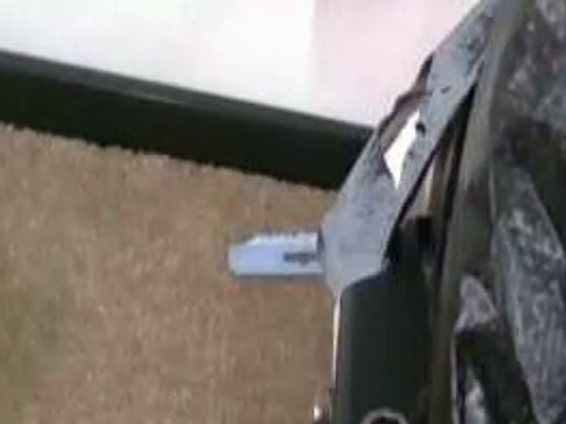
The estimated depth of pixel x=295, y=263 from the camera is 51 centimeters.
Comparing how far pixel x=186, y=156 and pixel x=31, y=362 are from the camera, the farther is pixel x=186, y=156.
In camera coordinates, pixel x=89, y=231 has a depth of 50 centimeters.
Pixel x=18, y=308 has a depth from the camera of 46 centimeters.
